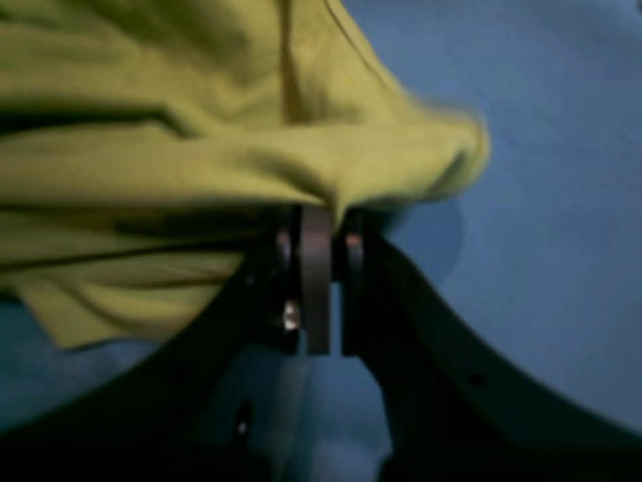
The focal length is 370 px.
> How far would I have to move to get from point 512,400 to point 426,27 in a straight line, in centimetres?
Roughly 16.9 centimetres.
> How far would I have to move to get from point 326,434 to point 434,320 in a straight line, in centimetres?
Roughly 10.8 centimetres.
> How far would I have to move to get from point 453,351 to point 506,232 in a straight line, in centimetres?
Roughly 10.3 centimetres.
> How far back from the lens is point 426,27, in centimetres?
I'd say 16.7 centimetres.
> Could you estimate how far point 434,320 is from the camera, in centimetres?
6.8 centimetres from the camera.
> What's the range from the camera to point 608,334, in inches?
Roughly 5.2 inches.
